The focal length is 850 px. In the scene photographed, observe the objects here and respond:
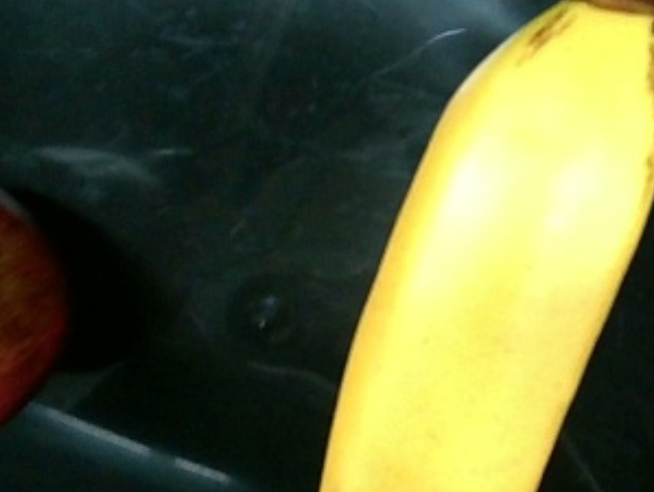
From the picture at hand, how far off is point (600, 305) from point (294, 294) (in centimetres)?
11.6

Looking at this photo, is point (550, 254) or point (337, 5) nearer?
point (550, 254)

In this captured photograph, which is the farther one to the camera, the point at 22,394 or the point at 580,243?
the point at 22,394

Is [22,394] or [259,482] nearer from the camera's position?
[22,394]

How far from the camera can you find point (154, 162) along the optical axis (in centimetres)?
23.7

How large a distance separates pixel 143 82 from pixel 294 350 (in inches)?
3.17

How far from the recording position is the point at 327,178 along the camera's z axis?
22.2cm

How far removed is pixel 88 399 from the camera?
259mm

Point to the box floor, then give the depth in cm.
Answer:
(193,68), 22.9 cm

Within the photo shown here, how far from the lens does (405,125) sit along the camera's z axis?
21.2cm

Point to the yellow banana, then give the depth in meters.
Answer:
[499, 396], 0.126 meters

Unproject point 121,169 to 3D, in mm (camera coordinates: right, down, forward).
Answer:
(-54, -20, 241)

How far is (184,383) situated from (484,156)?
0.482ft

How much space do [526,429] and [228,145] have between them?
128 mm

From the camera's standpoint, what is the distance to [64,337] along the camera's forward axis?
23.2 centimetres

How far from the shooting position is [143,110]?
236 mm

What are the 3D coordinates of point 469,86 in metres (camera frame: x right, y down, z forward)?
(0.023, -0.026, 0.139)

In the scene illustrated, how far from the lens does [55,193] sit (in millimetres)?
249

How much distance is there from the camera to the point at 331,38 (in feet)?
0.704
